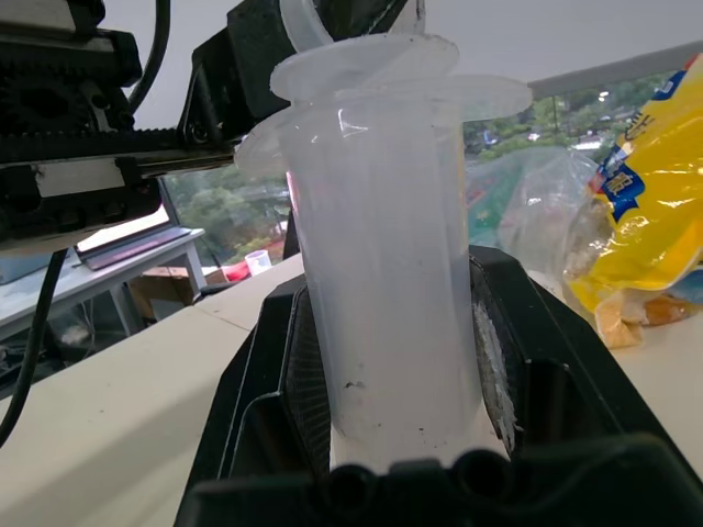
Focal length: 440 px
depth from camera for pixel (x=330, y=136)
0.072 m.
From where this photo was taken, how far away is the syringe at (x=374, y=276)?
0.075 m.
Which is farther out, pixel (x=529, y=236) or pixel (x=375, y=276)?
Pixel (x=529, y=236).
